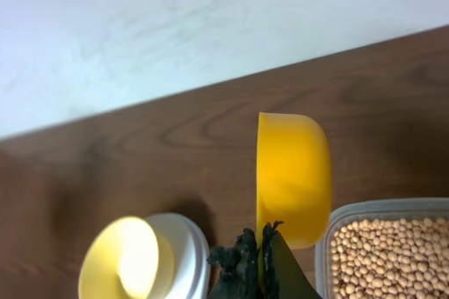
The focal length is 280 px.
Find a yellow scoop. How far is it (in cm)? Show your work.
Pixel: (293, 166)
Edges: (294, 115), (294, 248)
Span in the image = 248 - 115 = 133 px
True span ≈ 5.7 cm
Distance from the camera = focal length × true span / span in the image = 280 × 5.7 / 133 = 12.0 cm
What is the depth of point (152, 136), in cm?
54.5
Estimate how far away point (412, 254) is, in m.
0.246
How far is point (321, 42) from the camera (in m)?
0.442
